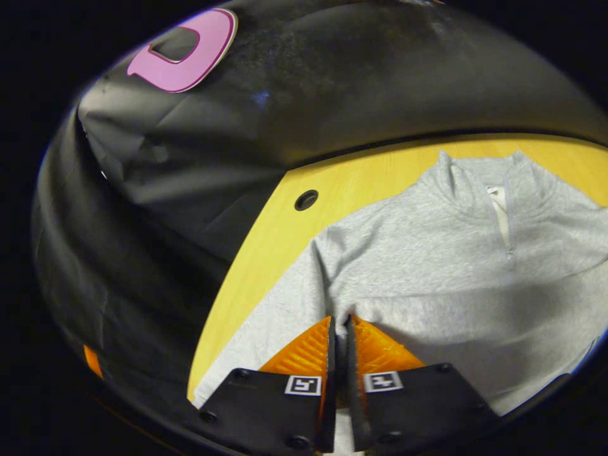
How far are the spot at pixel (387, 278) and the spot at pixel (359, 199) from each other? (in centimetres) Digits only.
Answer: 16
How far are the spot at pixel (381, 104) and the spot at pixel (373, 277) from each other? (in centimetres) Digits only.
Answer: 31
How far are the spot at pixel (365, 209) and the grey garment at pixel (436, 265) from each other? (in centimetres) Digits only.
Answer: 13
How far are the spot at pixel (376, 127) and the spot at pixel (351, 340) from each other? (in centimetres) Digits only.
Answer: 36
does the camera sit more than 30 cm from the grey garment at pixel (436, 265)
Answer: No
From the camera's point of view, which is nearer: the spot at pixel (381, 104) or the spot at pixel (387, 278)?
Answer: spot at pixel (387, 278)
